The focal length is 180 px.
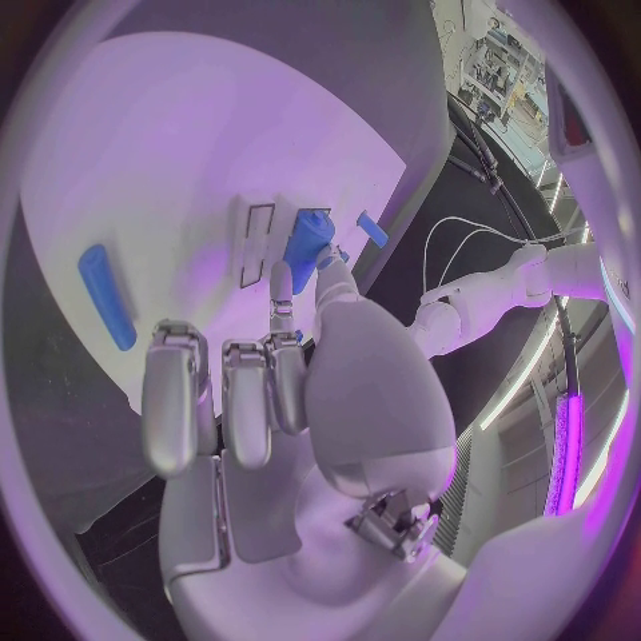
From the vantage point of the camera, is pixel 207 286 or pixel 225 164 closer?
pixel 225 164

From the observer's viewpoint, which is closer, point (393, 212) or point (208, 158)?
point (208, 158)

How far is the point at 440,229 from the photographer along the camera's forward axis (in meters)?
0.552

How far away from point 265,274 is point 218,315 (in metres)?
0.052

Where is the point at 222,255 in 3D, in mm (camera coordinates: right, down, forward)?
(-63, -35, 112)

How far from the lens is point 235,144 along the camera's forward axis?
0.233 feet

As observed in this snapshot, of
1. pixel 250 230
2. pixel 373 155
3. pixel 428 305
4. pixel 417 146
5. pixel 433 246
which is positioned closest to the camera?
pixel 250 230

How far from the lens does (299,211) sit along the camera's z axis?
4.62 inches

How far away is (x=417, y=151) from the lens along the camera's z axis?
0.235 meters

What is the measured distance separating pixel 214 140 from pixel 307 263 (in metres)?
0.092

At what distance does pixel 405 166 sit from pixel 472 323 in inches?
10.66

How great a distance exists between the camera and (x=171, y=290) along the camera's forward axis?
0.306 feet

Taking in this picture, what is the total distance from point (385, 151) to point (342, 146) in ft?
0.293

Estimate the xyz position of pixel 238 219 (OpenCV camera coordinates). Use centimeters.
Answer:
(-4.8, -5.0, 10.0)

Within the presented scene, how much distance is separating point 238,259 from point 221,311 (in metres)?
0.051

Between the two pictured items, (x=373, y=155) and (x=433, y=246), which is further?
(x=433, y=246)

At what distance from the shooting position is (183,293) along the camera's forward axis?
0.103 meters

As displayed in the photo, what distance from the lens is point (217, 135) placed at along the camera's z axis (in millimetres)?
61

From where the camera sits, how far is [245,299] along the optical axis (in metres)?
0.163

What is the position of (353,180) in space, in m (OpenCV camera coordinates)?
(0.041, -0.116, 0.165)

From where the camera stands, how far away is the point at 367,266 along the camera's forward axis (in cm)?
47.9

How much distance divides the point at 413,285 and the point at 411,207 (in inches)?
11.96

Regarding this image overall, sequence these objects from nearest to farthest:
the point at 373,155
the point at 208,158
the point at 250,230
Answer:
the point at 208,158
the point at 250,230
the point at 373,155
